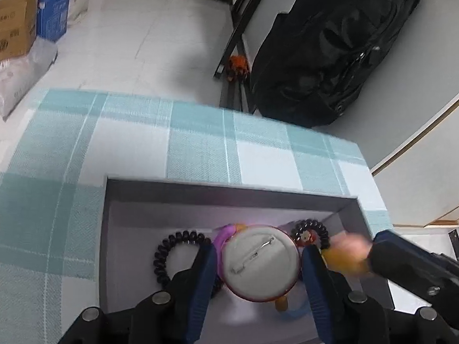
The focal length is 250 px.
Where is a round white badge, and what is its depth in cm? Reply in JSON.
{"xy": [259, 263], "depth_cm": 11.9}
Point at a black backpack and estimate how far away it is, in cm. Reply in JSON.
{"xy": [338, 41], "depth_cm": 34.2}
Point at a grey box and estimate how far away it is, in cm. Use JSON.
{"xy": [219, 188], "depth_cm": 13.7}
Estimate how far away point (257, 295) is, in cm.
11.1
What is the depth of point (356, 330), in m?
0.062
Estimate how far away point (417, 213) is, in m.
0.773
